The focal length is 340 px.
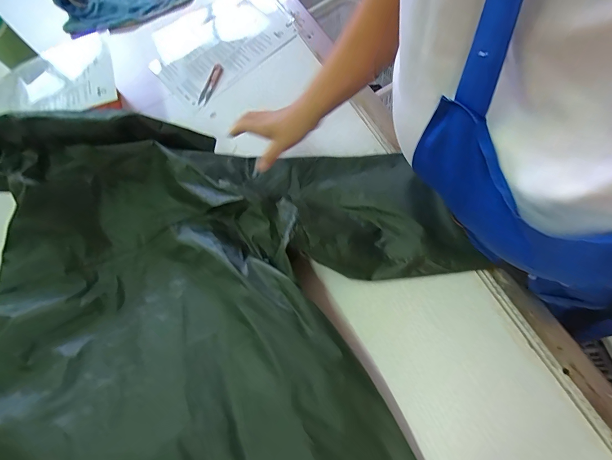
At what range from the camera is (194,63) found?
2.686ft

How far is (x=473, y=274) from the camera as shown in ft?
1.565

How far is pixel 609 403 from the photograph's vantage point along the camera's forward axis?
39.6 centimetres

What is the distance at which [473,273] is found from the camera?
0.477m

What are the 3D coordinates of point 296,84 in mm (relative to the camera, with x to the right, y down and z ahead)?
(-22, -346, 802)

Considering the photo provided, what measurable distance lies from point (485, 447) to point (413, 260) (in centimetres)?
23.4

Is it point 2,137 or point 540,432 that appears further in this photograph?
point 2,137

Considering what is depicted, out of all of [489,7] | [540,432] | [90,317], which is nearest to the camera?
[489,7]

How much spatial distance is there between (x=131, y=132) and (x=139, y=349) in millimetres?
340

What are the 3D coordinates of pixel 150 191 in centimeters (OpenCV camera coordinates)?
(-26.7, -6.6, 57.9)

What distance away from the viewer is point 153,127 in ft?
1.879

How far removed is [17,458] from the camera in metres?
0.410

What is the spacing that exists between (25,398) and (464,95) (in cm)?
60.6

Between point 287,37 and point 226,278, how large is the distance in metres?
0.602

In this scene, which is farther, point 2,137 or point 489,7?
point 2,137

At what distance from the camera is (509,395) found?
16.29 inches

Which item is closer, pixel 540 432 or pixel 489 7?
pixel 489 7

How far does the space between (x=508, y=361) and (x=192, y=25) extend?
1.228 m

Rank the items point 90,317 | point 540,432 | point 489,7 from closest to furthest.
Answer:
point 489,7, point 540,432, point 90,317

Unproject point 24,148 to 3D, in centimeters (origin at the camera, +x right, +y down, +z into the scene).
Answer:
(-44.9, -13.0, 53.8)

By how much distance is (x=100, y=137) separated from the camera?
1.740 ft

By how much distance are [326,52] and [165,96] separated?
1.312 feet

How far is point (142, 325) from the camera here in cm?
48.4
